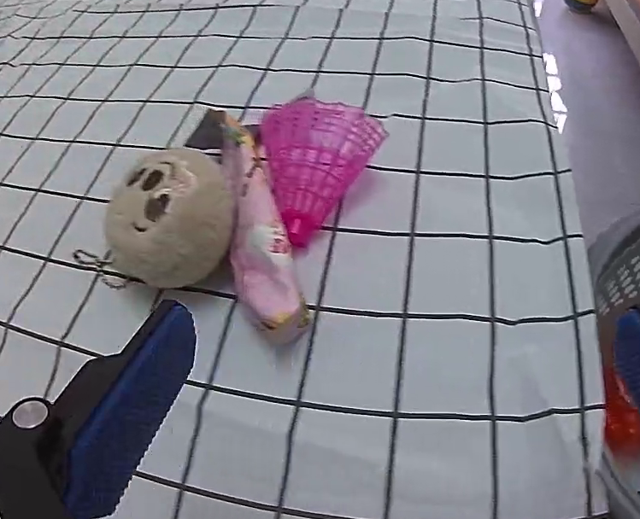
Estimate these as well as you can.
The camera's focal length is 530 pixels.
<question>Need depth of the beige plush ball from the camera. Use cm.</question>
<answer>21.8</answer>
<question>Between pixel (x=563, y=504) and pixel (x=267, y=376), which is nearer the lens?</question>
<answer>pixel (x=563, y=504)</answer>
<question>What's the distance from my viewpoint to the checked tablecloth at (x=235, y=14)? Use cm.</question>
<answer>42.2</answer>
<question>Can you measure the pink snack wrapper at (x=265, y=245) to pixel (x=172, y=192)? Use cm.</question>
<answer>4.7</answer>
